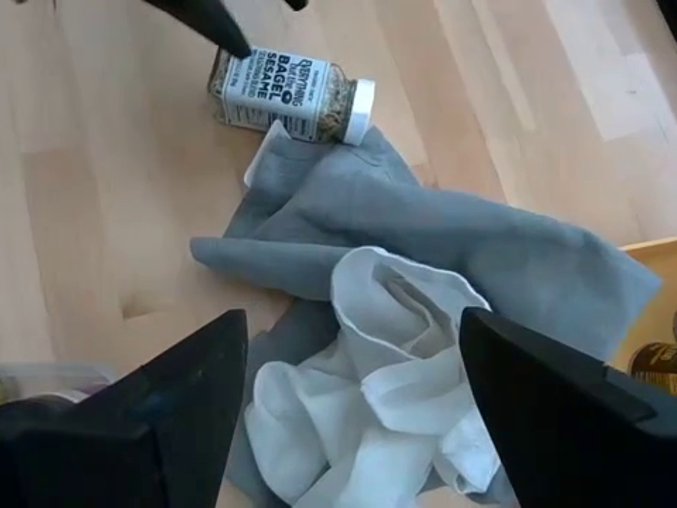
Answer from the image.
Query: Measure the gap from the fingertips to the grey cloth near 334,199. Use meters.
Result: About 0.158 m.
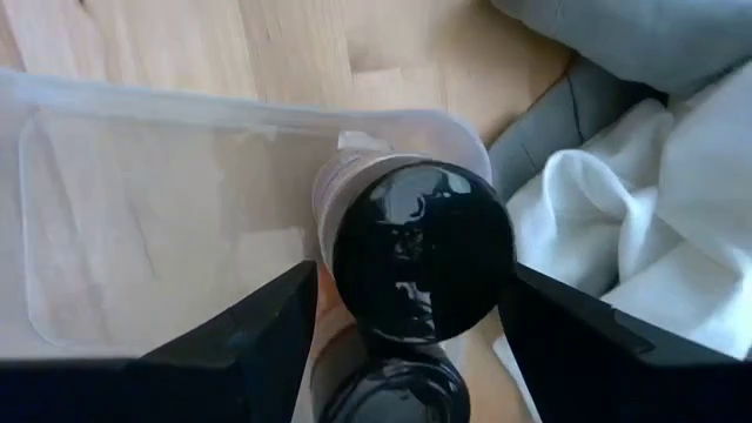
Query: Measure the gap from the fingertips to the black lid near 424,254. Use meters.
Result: About 0.024 m.
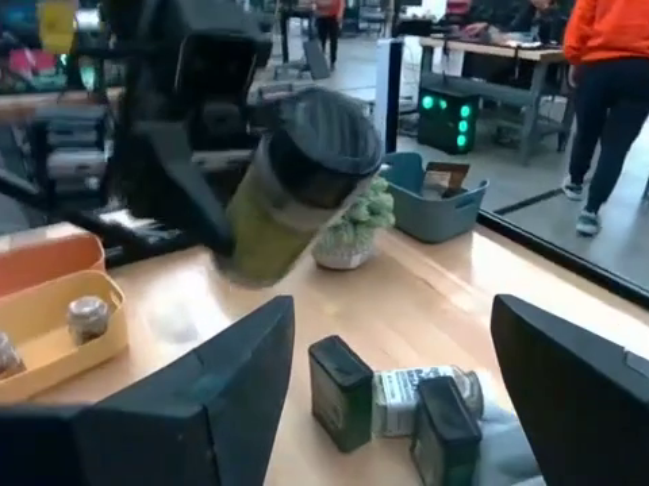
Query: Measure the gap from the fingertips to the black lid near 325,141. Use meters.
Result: About 0.087 m.
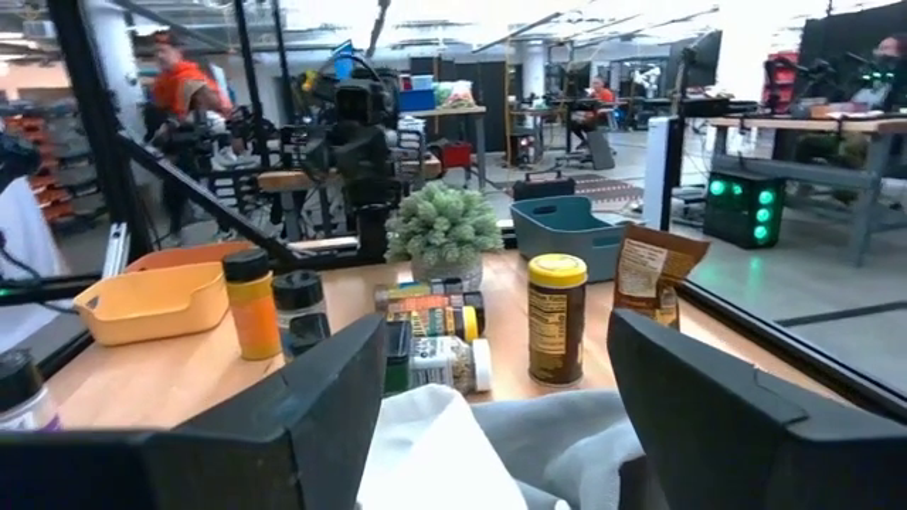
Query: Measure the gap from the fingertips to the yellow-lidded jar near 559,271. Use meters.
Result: About 0.289 m.
